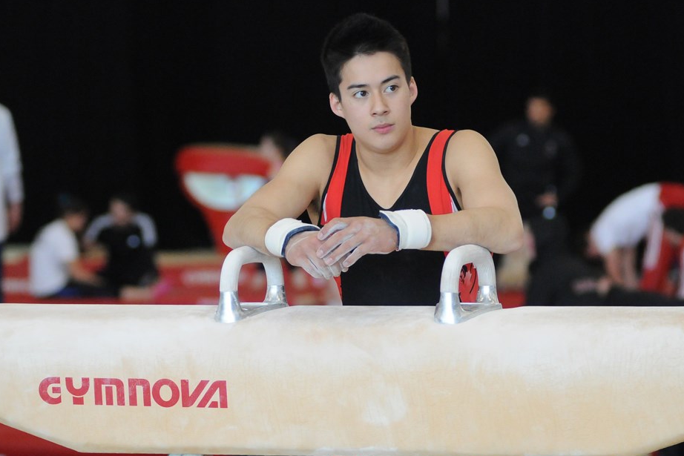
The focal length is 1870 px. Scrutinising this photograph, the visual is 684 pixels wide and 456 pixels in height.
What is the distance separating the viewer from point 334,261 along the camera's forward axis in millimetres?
3734

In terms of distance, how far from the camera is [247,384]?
149 inches

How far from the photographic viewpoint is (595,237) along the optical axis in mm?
15433

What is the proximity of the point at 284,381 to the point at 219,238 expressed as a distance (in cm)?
1128

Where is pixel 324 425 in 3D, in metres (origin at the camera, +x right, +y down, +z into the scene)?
(-0.03, 0.40, 3.76)

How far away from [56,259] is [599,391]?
12158 mm

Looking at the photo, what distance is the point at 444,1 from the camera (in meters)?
21.5

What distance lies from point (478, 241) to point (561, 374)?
61 centimetres

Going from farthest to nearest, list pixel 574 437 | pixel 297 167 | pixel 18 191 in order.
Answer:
1. pixel 18 191
2. pixel 297 167
3. pixel 574 437

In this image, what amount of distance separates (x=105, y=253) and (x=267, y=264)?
13925mm

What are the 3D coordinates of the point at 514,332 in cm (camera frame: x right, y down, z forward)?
(33, 20, 356)

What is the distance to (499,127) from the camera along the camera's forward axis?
21347 mm

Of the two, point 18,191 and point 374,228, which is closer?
point 374,228

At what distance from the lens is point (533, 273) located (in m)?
11.1

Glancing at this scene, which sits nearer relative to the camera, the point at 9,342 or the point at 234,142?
the point at 9,342

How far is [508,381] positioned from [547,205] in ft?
39.2

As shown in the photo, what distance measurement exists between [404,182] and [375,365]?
3.37 feet

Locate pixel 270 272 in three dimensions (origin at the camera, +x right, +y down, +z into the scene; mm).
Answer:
(-169, 105, 4433)

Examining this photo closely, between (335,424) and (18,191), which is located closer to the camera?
(335,424)

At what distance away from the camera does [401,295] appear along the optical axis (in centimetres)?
476

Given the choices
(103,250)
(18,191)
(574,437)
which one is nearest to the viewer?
(574,437)

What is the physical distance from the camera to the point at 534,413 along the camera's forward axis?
140 inches

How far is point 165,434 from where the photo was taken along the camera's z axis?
12.7 feet
